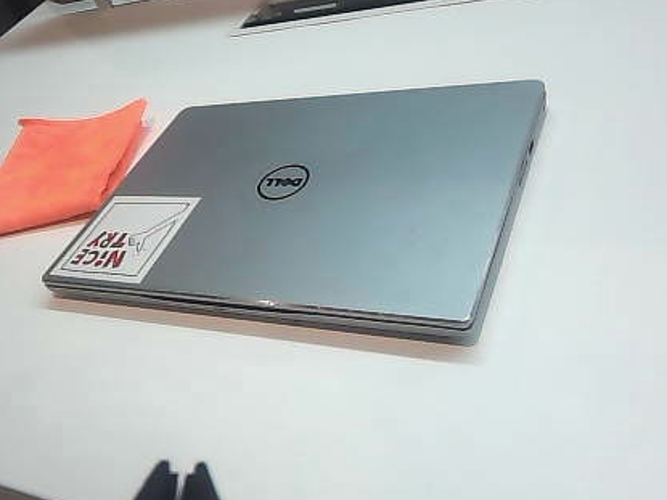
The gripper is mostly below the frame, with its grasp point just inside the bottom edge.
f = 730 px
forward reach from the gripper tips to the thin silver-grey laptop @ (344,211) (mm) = 350
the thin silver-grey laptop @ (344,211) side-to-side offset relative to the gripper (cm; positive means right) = 6.3
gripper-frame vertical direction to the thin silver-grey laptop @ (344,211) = down
